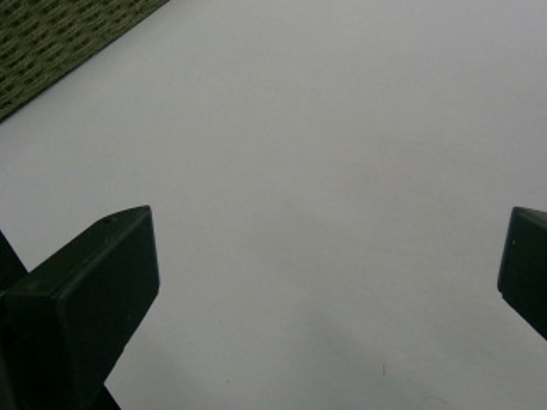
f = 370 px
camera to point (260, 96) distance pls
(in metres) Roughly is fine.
0.30 metres

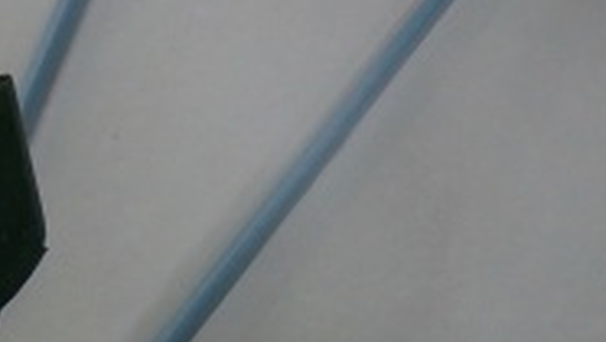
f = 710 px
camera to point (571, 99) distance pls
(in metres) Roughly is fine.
0.17 metres

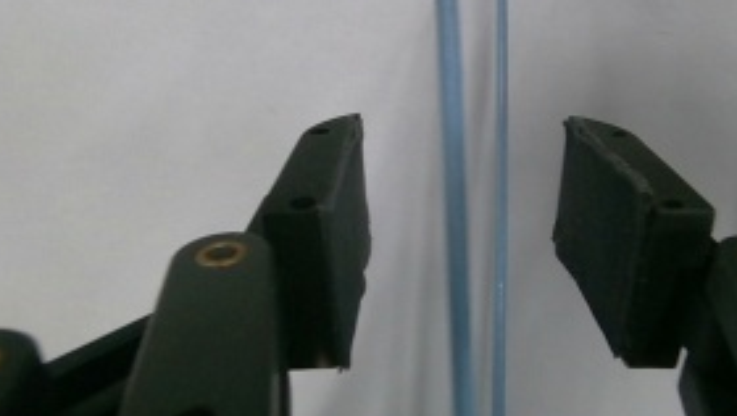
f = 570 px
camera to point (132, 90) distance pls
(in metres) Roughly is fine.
0.21 metres

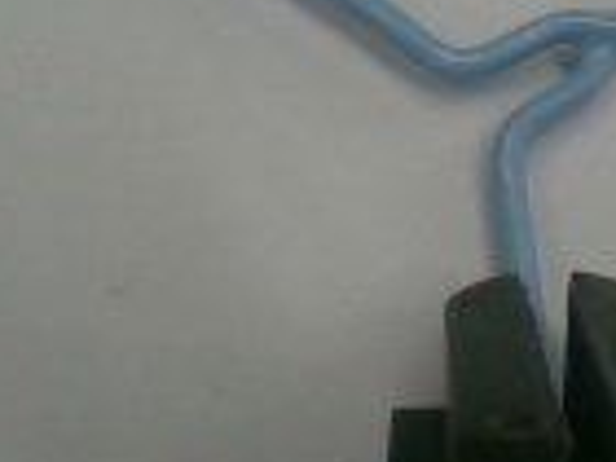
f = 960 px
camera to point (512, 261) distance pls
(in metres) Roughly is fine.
0.11 metres

